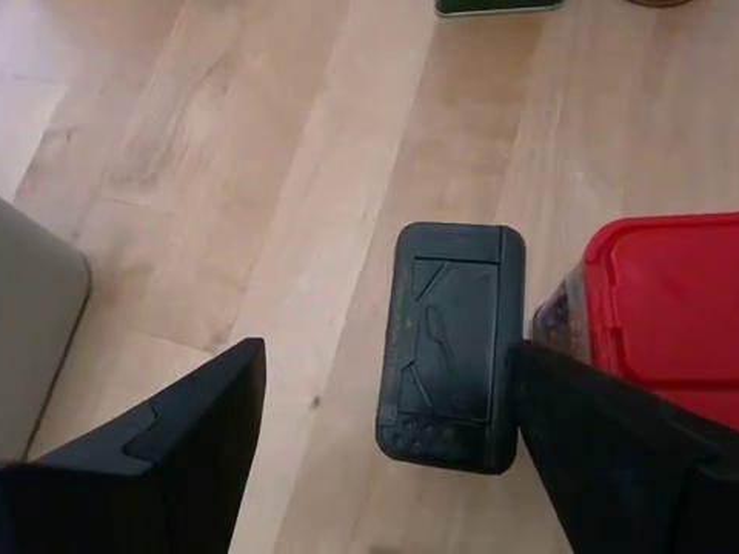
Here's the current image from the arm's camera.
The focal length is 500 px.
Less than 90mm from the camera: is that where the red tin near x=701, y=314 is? No.
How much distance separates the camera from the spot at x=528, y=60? 229mm.
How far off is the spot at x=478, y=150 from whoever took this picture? 219mm.
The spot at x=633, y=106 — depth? 215mm.
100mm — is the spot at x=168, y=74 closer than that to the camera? No.
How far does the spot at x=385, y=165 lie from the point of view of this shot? 222mm.
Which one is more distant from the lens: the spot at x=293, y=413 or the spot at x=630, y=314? The spot at x=293, y=413.
